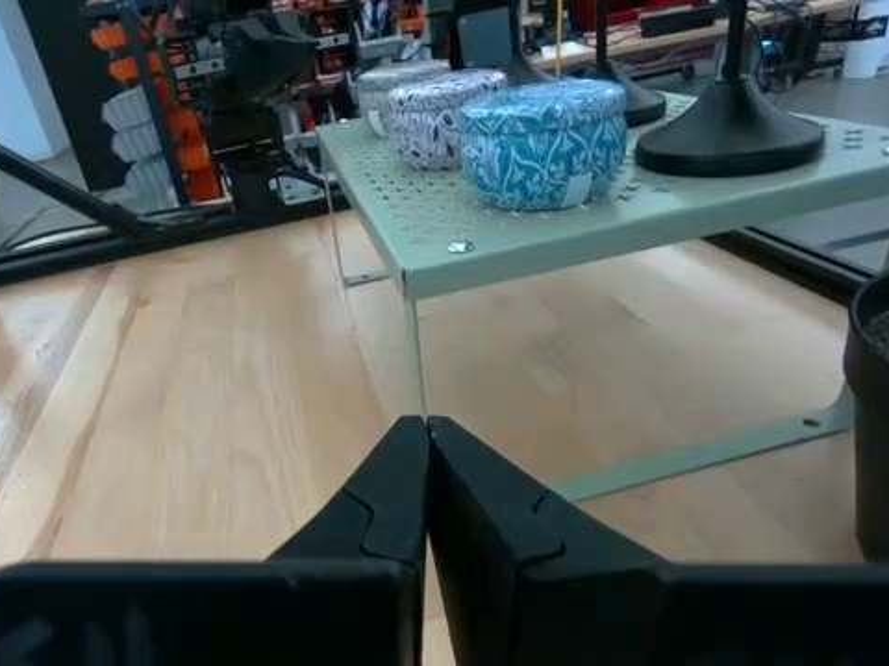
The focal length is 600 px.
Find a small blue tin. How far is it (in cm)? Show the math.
Pixel: (547, 128)
Edge pixels: (461, 150), (624, 141)
Apparent size = sqrt((624 - 461)^2 + (150 - 141)^2) = 163 px
Actual size: about 5.8 cm
Distance = focal length * actual size / apparent size = 600 * 5.8 / 163 = 21.3 cm
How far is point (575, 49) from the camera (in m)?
2.228
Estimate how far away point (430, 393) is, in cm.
37.0
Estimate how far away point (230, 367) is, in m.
0.441
